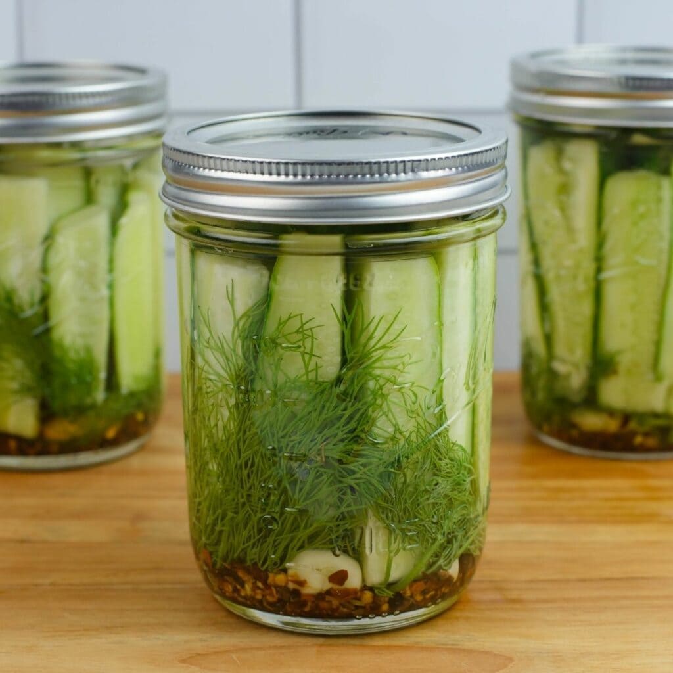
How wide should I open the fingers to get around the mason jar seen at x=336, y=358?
81 mm

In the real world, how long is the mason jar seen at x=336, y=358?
138 mm

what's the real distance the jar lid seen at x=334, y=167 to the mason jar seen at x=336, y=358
50 mm

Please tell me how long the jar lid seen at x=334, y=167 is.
87 mm

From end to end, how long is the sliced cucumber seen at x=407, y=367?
85 mm

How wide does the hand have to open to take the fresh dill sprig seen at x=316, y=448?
72 mm

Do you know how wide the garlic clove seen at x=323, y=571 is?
11 mm

